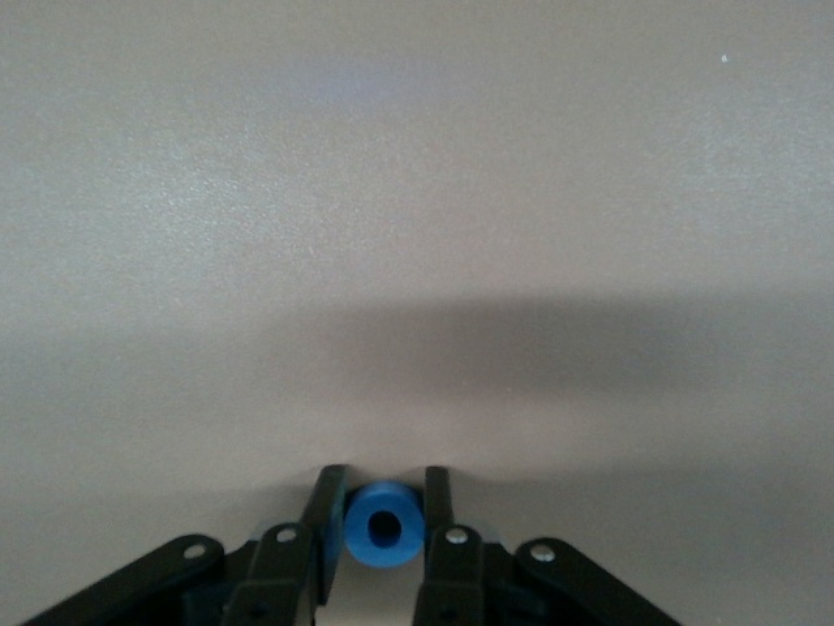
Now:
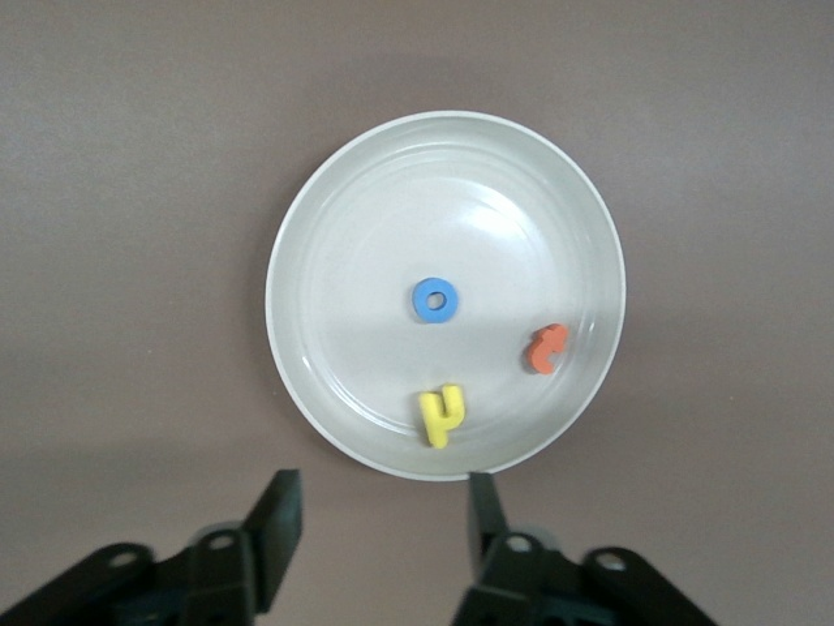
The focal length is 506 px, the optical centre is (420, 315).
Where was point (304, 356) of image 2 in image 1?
out of view
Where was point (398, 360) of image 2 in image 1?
out of view
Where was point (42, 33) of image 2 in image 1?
[601, 135]
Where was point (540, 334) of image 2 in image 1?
out of view
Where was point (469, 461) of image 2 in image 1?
out of view
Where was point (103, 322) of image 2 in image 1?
[655, 578]
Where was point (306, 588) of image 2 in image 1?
out of view
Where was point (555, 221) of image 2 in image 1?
out of view
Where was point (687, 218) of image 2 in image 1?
out of view
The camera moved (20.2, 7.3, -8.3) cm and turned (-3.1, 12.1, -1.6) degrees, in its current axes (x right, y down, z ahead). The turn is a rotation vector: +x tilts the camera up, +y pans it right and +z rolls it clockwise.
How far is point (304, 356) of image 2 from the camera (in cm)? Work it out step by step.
Same point in image 1: out of view, so can't triangulate
Depth ≈ 27.0 cm
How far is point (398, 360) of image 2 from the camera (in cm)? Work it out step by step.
Same point in image 1: out of view, so can't triangulate
Depth ≈ 28.8 cm
